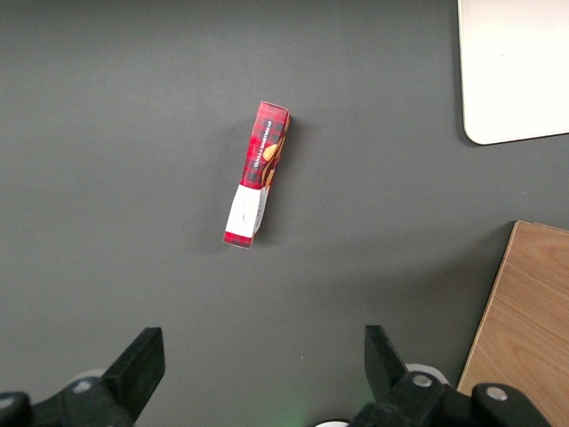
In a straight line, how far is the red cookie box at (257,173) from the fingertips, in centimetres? 34.4 centimetres.
